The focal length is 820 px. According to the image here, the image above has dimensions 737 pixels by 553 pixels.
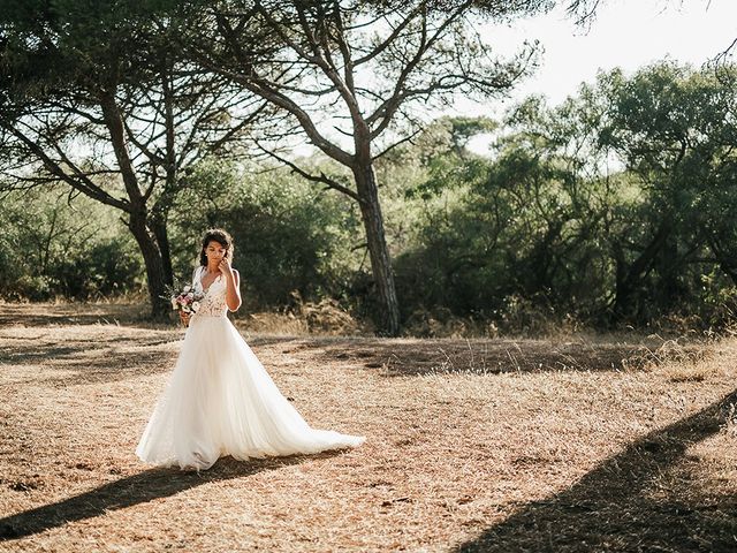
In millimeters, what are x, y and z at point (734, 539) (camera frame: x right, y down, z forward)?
(1764, 1270, 3949)

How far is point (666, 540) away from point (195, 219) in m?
17.0

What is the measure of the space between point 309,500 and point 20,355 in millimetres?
8335

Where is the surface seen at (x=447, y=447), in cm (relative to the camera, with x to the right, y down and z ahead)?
(60, 129, 619)

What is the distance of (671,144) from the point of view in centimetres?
1694

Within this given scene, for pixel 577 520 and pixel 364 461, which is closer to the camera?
pixel 577 520

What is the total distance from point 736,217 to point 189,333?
40.9 ft

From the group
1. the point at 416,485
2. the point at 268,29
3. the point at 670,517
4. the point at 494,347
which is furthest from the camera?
the point at 268,29

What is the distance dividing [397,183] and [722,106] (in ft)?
27.3

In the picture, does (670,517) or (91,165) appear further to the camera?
(91,165)

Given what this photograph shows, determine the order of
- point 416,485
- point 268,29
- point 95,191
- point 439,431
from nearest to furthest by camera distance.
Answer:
point 416,485 < point 439,431 < point 268,29 < point 95,191

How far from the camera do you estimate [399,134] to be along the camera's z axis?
55.6 ft

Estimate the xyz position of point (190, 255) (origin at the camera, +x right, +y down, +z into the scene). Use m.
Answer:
(-4.63, -0.55, 21.30)

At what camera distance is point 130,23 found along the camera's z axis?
39.9ft

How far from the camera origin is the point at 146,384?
9414 millimetres

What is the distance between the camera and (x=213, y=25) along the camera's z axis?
13984 mm

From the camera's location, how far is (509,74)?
14945mm

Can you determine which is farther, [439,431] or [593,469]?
[439,431]

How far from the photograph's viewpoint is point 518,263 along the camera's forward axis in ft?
60.6

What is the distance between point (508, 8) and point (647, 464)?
408 inches

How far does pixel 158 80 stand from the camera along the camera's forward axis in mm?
14531

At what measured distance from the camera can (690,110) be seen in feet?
53.8

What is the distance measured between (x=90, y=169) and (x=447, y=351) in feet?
37.4
